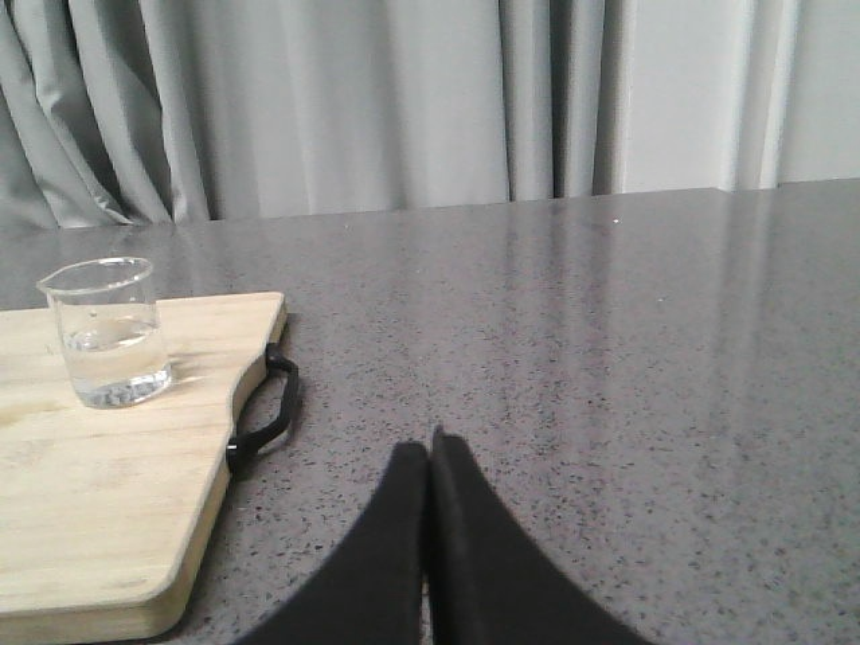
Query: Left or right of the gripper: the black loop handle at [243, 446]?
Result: left
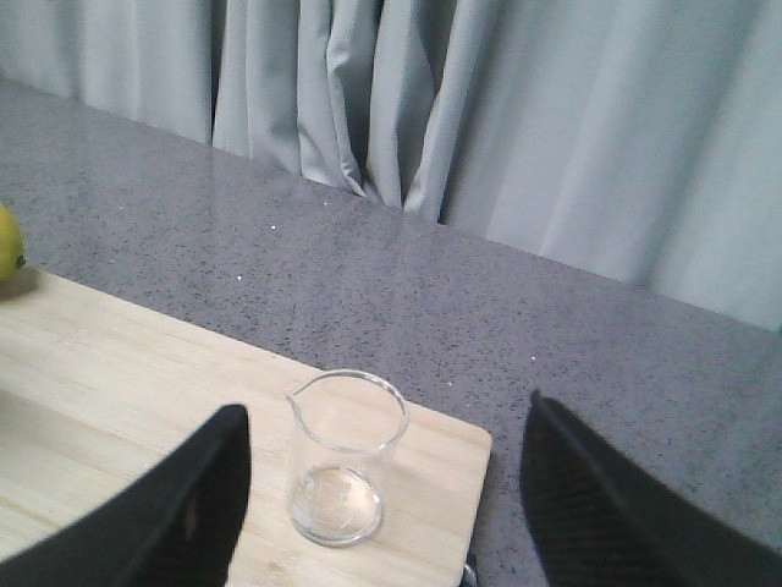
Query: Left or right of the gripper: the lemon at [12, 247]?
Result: left
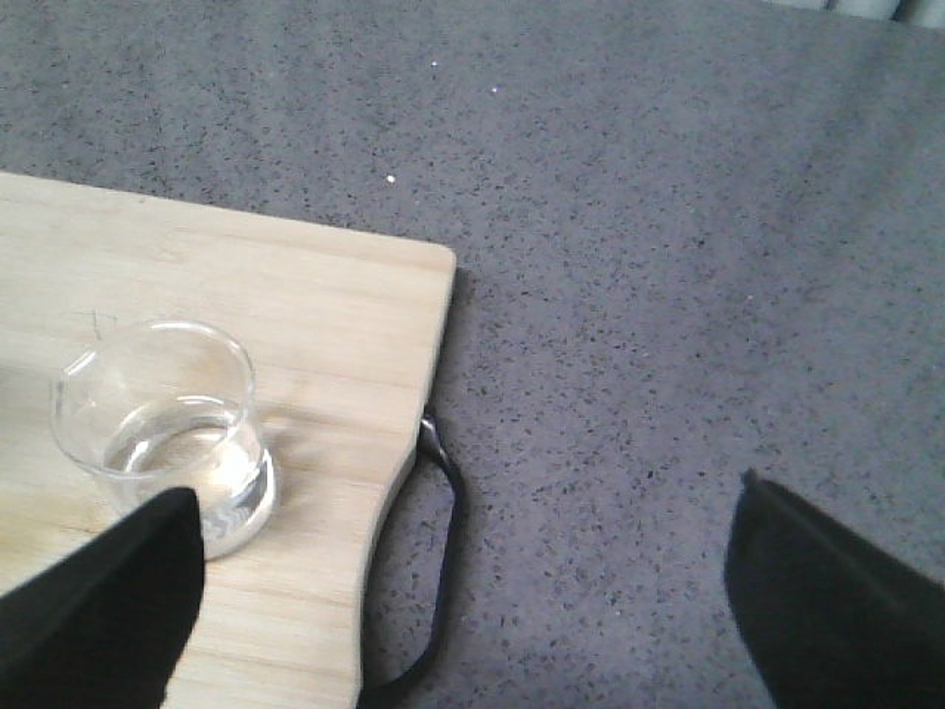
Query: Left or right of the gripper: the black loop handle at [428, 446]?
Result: left
